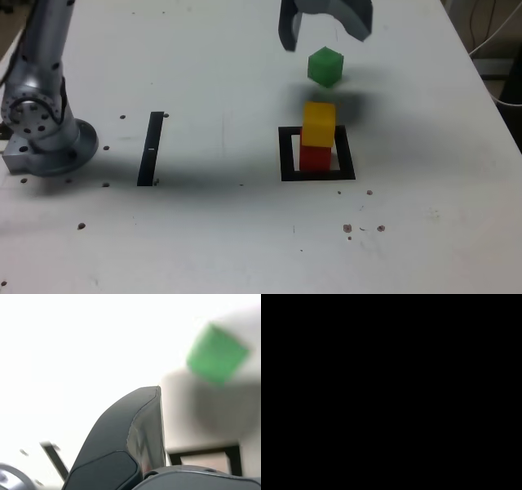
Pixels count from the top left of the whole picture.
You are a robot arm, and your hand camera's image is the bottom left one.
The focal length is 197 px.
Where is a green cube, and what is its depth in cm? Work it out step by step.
Location: (216, 353)
Edge pixels: (195, 341), (236, 369)
Size in pixels = √((236 - 195)² + (369 - 341)²) = 50 px
True size ≈ 4.4 cm
Distance from the camera = focal length · true size / size in pixels = 197 · 4.4 / 50 = 17.3 cm
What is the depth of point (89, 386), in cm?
24.4
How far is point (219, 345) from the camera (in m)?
0.17
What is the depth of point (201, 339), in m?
0.17
